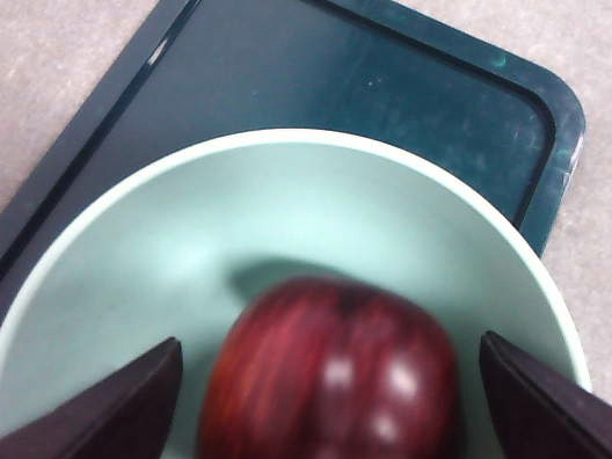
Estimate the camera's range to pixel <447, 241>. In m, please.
Approximately 0.128 m
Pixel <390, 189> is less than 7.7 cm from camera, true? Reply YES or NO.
NO
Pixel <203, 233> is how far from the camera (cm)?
Approximately 14.3 cm
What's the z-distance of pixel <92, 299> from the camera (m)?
Approximately 0.130 m
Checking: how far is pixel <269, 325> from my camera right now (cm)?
Approximately 11.5 cm
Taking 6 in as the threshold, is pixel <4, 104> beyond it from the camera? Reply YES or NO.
YES
